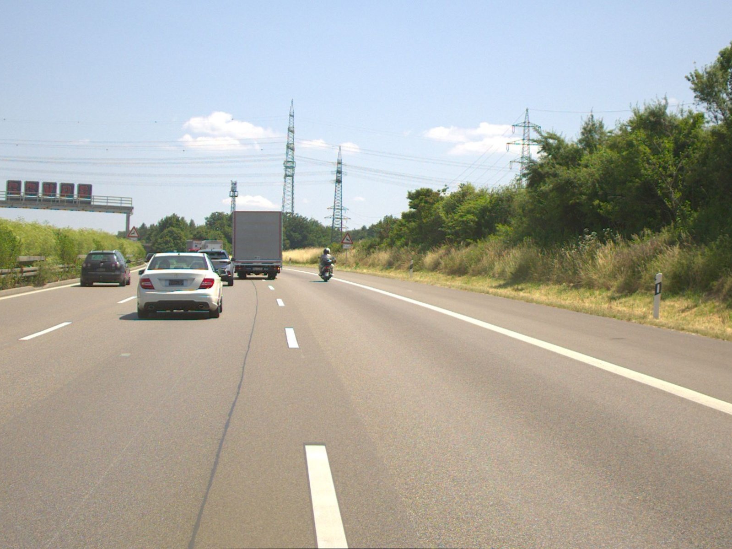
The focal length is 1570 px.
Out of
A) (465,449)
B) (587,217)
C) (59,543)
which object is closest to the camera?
(59,543)

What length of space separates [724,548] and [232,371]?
1163cm

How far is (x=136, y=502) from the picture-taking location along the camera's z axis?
9405 mm

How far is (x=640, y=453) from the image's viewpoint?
12.1m

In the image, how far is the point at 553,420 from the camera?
14.3 metres

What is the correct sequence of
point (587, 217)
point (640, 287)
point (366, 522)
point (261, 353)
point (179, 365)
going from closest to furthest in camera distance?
point (366, 522) < point (179, 365) < point (261, 353) < point (640, 287) < point (587, 217)

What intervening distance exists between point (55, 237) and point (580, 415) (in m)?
51.3

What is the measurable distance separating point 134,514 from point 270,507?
0.80 meters

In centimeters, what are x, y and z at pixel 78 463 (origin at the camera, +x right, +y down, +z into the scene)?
(-204, 133, 1109)

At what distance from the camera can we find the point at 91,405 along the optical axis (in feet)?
49.4

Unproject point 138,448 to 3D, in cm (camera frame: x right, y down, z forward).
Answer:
(-172, 131, 1186)

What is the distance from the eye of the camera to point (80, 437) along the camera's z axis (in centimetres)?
1255

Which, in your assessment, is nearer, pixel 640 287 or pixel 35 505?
pixel 35 505

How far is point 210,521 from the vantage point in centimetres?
887

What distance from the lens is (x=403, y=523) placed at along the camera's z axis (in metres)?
8.84

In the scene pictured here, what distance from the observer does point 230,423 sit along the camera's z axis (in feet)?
44.7

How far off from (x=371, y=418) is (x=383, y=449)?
227 cm

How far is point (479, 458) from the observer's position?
38.1ft

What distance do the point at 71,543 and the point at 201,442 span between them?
161 inches

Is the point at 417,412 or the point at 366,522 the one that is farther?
the point at 417,412

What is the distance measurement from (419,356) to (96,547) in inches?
576

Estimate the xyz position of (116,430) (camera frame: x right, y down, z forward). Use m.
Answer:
(-2.08, 1.29, 13.07)

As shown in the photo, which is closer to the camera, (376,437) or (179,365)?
(376,437)
